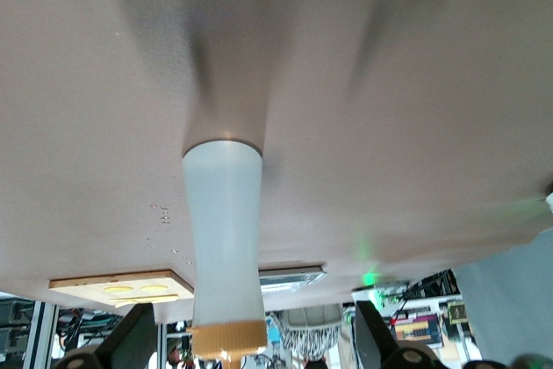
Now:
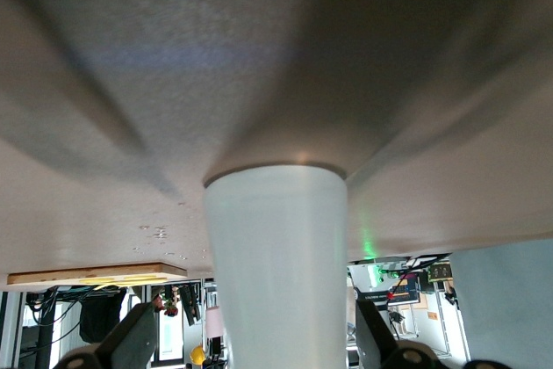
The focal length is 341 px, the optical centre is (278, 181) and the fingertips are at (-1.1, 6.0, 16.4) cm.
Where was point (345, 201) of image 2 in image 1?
[257, 170]
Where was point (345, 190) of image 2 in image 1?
[258, 161]
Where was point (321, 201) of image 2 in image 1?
[239, 169]
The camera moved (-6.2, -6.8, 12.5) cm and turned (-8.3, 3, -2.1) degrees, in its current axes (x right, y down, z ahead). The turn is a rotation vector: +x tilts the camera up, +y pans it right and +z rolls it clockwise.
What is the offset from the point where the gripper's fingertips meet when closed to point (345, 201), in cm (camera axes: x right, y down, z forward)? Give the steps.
Same point in image 1: (257, 170)
Lens distortion: small
Without the rotation = (257, 170) rotated by (8.3, -3, 2.1) degrees = (240, 119)
Parallax in x = 240 − 345 = -105 px
Pixels from centre = 240 − 278 = -38 px
Depth = (focal length × move right − pixels from centre × move ahead) / parallax = (341 × (-6.2) − (-38) × 12.5) / (-105) = (-2114.2 − (-475)) / (-105) = -1639.2 / (-105) = 15.6 cm
Right of the camera = (x − centre x) × depth / focal length = (345 − 278) × 15.6 / 341 = 3.1 cm
Down from the camera = (y − centre y) × depth / focal length = (201 − 181) × 15.6 / 341 = 0.9 cm
Offset = (right, down, depth) − fingertips = (3.1, 0.9, 15.6) − (-1.1, 6.0, 16.4) = (4.2, -5.1, -0.8) cm
Between the fingers? no
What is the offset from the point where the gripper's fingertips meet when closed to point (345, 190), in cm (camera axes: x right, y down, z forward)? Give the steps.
Same point in image 1: (258, 161)
Lens distortion: small
Without the rotation = (258, 161) rotated by (8.3, -3, 2.1) degrees = (241, 109)
Parallax in x = 241 − 345 = -104 px
Pixels from centre = 241 − 278 = -37 px
Depth = (focal length × move right − pixels from centre × move ahead) / parallax = (341 × (-6.2) − (-37) × 12.5) / (-104) = (-2114.2 − (-462.5)) / (-104) = -1651.7 / (-104) = 15.9 cm
Right of the camera = (x − centre x) × depth / focal length = (345 − 278) × 15.9 / 341 = 3.1 cm
Down from the camera = (y − centre y) × depth / focal length = (190 − 181) × 15.9 / 341 = 0.4 cm
Offset = (right, down, depth) − fingertips = (3.1, 0.4, 15.9) − (-1.1, 6.0, 16.4) = (4.2, -5.6, -0.5) cm
Between the fingers? no
